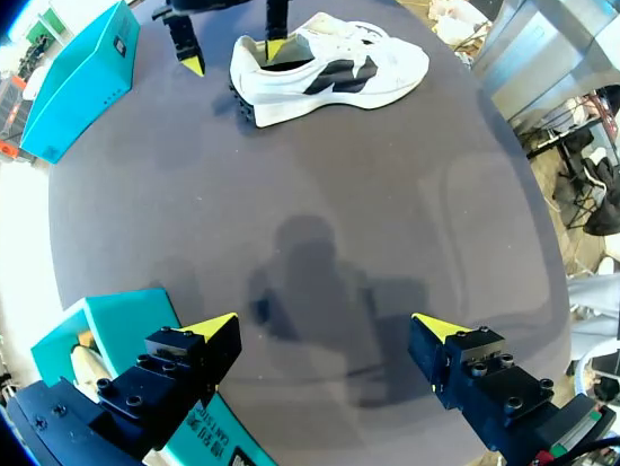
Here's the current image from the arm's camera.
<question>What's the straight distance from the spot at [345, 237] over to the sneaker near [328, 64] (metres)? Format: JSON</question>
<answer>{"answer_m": 0.206}</answer>
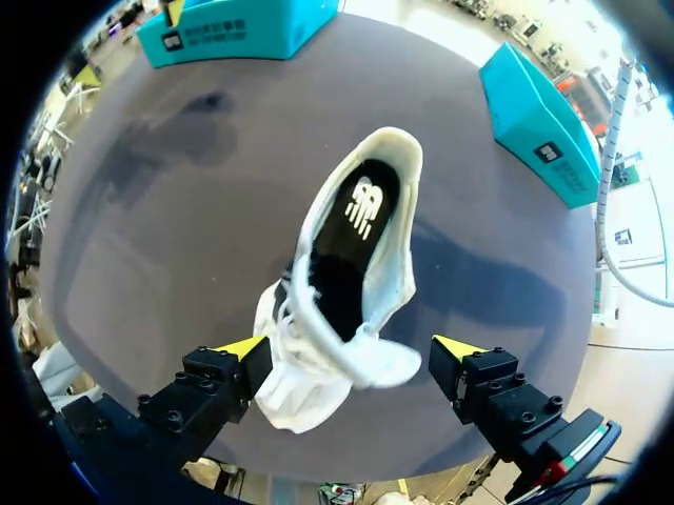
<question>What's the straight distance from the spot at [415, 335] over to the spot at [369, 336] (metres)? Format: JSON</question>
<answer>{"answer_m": 0.138}</answer>
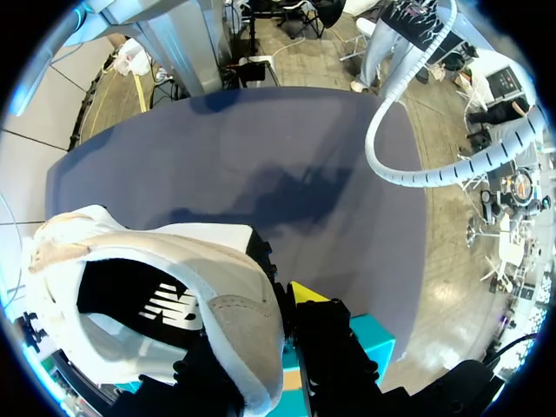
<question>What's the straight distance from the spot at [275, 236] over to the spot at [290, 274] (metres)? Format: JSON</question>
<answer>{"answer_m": 0.097}</answer>
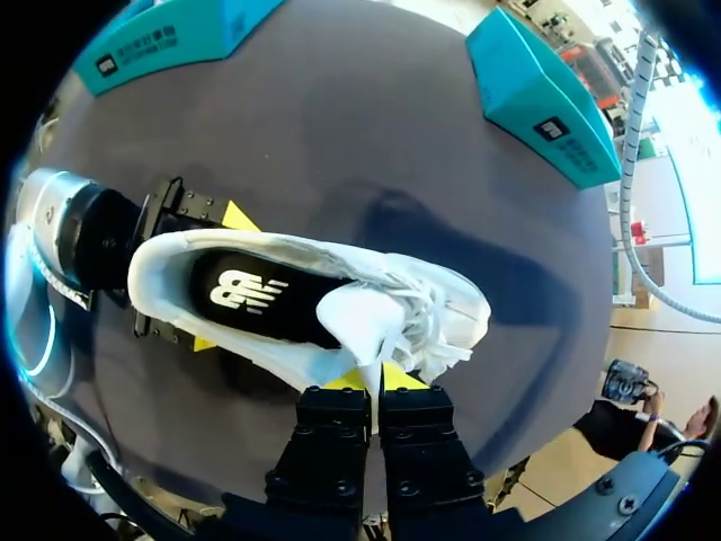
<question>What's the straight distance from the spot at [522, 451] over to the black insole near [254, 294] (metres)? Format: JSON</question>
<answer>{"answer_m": 0.553}</answer>
